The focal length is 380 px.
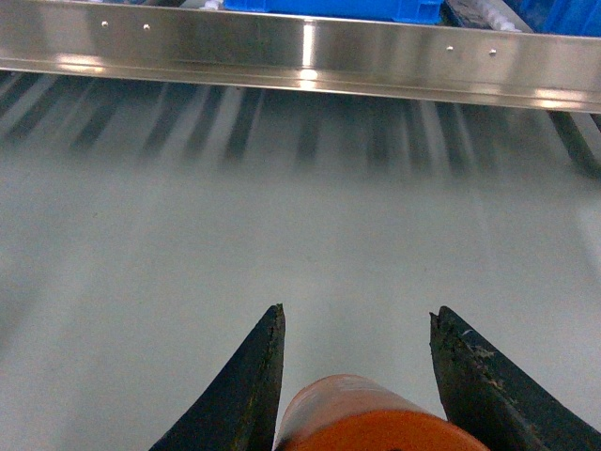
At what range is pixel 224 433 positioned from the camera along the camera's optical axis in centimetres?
6.1

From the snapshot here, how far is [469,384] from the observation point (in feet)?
0.247

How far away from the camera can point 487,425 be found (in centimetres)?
6.4

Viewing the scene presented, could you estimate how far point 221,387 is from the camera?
2.78 inches

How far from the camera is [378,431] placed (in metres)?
0.059

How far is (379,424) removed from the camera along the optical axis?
0.059 metres

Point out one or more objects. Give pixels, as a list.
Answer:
- orange cap (372,418)

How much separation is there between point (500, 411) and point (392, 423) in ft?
0.073

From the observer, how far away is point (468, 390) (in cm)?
7.2

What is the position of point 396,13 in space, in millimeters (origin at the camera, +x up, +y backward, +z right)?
(349, -587, 144)

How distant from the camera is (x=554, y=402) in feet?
0.210

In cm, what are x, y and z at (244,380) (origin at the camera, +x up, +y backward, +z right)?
(-2.7, -7.0, -1.1)
